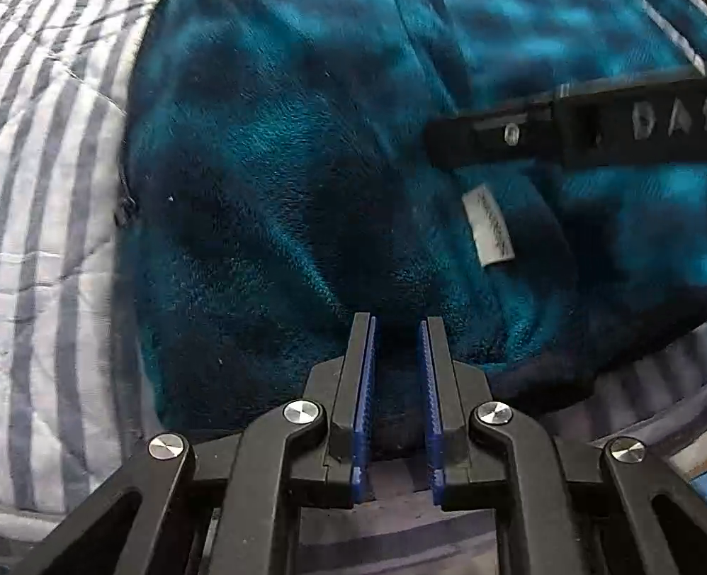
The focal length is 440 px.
Guess how far the surface at (448, 421) is from the lens. (Unit: centimeters)
8.3 cm.
Can you tell how far the surface at (425, 300) is from the camera (centimeters)?
12.9 cm.
what depth is the surface at (79, 177) at
(Unit: centimeters)
15.3 cm.
Report the depth value at the surface at (353, 239). (Unit: centimeters)
13.0 cm.
farther from camera: the surface at (652, 280) or the surface at (181, 232)?
The surface at (652, 280).
Looking at this photo, what's the depth of the surface at (625, 396) (centimeters)?
13.5 cm.
